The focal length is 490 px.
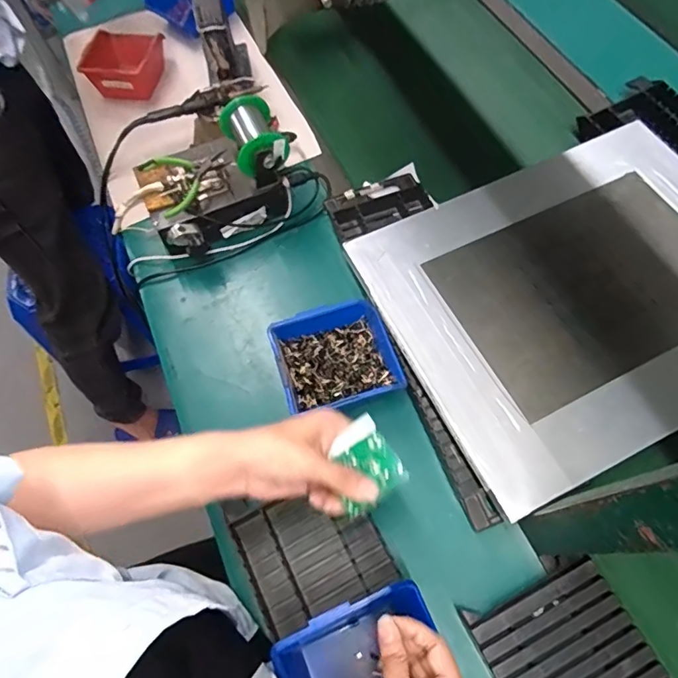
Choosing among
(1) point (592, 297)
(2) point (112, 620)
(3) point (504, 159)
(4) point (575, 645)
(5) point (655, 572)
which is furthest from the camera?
(3) point (504, 159)

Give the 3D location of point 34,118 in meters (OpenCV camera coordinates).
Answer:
(-0.558, -0.405, 0.891)

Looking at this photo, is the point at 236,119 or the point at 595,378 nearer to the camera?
the point at 595,378

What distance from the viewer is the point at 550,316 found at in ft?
1.881

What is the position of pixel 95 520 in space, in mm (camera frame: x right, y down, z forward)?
(-170, 126, 338)

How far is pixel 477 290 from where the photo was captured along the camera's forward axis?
582 millimetres

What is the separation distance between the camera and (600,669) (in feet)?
1.410

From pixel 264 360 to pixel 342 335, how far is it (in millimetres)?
107

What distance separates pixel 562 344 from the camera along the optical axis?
0.558 metres

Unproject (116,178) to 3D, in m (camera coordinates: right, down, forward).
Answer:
(-0.347, -0.250, 0.758)

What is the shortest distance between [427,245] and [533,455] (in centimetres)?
27.7

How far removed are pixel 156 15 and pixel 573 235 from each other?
887mm

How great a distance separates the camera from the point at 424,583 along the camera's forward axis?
0.504 meters

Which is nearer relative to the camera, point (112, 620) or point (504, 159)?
point (112, 620)

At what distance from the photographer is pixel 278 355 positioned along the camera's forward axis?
0.543 m

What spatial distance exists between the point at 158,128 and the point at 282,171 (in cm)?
24.0

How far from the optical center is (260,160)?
62.0 cm

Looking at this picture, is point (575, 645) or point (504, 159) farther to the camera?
point (504, 159)

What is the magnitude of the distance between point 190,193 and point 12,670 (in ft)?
1.744

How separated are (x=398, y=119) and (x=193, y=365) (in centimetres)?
56.4

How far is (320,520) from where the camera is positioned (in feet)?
1.732

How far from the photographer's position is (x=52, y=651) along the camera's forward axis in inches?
7.70

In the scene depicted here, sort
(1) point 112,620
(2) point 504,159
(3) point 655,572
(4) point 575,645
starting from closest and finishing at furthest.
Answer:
1. (1) point 112,620
2. (4) point 575,645
3. (3) point 655,572
4. (2) point 504,159
